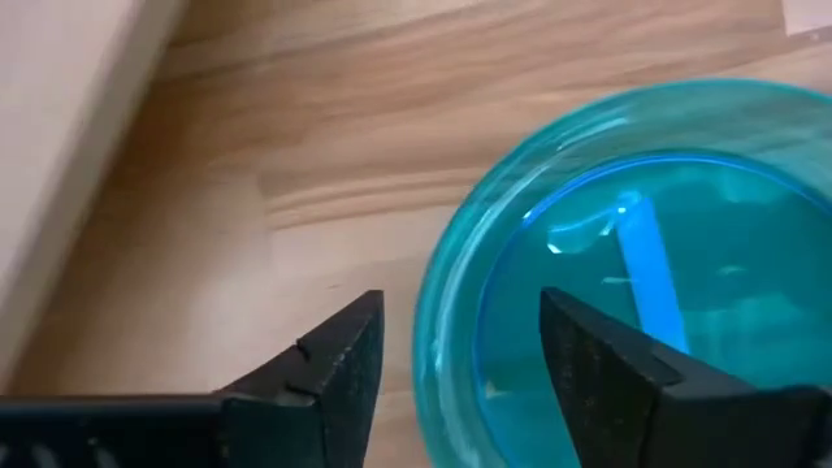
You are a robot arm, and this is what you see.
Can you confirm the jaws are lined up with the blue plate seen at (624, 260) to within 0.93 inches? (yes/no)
no

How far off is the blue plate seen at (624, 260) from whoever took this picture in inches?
I'd say 5.1 inches.

